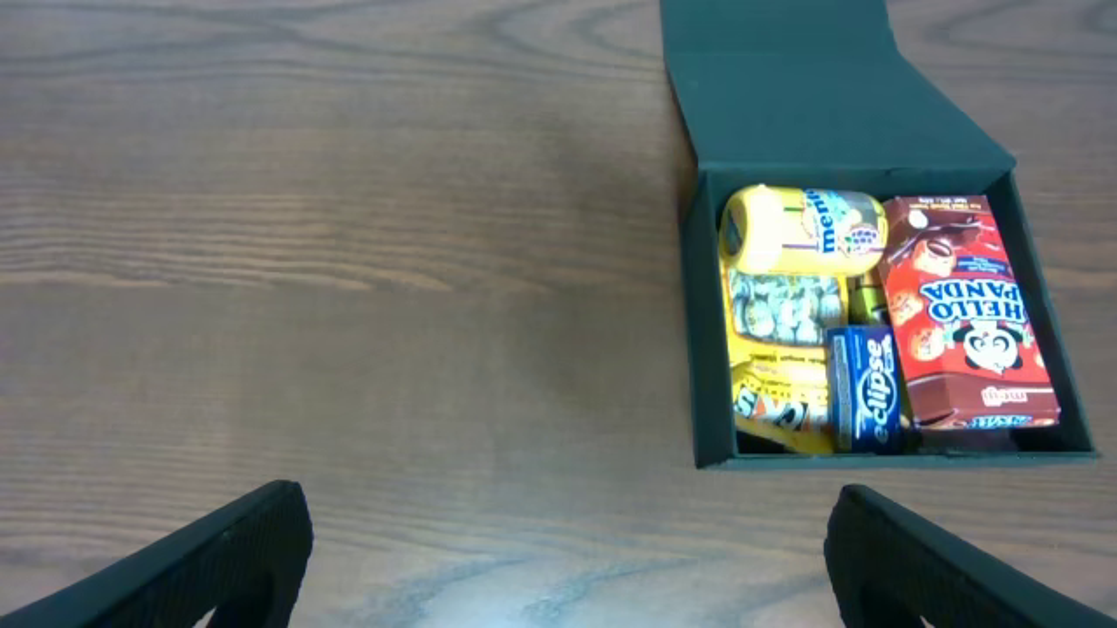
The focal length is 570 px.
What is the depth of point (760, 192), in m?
0.350
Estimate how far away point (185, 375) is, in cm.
40.2
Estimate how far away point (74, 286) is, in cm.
42.6
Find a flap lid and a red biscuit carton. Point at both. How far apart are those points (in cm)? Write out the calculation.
Flap lid: pixel (800, 89), depth ~ 43.3 cm
Red biscuit carton: pixel (971, 360), depth ~ 31.3 cm
Gap in the image plane ~ 20.4 cm
Depth gap = 43.3 - 31.3 = 12.0 cm
Distance = sqrt(gap in the image plane**2 + depth gap**2) = sqrt(20.4**2 + 12.0**2) = 23.7 cm
